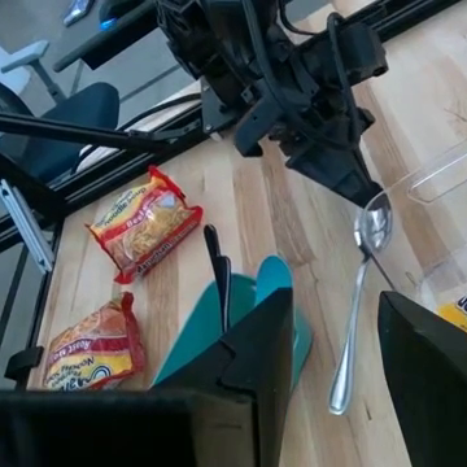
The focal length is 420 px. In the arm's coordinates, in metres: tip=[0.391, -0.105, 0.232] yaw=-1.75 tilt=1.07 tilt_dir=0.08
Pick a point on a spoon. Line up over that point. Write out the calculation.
Spoon: at (345, 362)
Where the gripper would land: (463, 460)
Error right in the picture ≈ -0.078 m
Error up in the picture ≈ 0.078 m
Picture right, in the arm's axes = (cos(yaw), sin(yaw)) = (cos(-1.75), sin(-1.75)) = (-0.178, -0.984)
Picture up, in the arm's axes = (-sin(yaw), cos(yaw)) = (0.984, -0.178)
Move = error right × picture right + error up × picture up = -0.078 × (-0.178, -0.984) + 0.078 × (0.984, -0.178) = (0.091, 0.063) m
Goal = tip + move = (0.391, -0.105) + (0.091, 0.063) = (0.482, -0.042) m
Distance to move = √(0.091² + 0.063²) = 0.111 m
Already lined up (within 0.02 m)? 0.111 ≥ 0.02, so no
